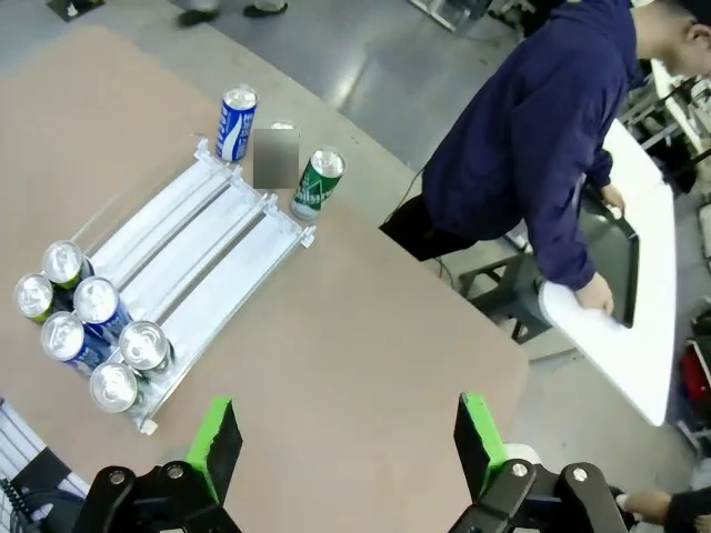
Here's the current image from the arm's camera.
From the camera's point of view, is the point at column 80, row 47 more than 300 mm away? Yes
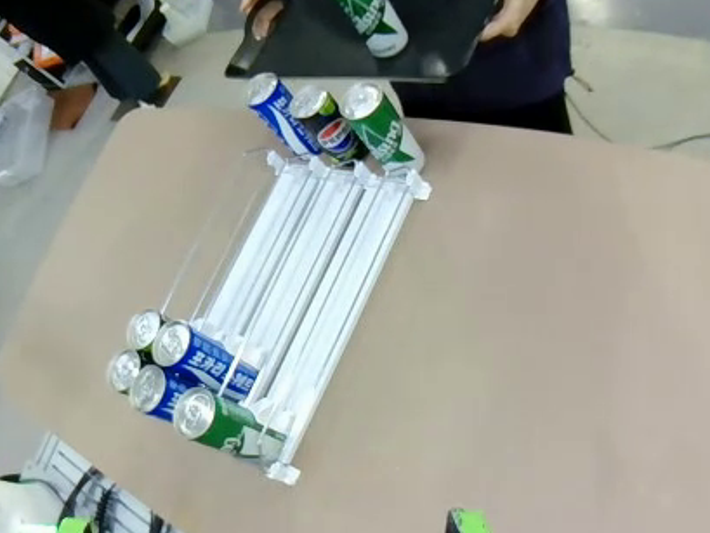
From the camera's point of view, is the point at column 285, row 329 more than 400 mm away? Yes
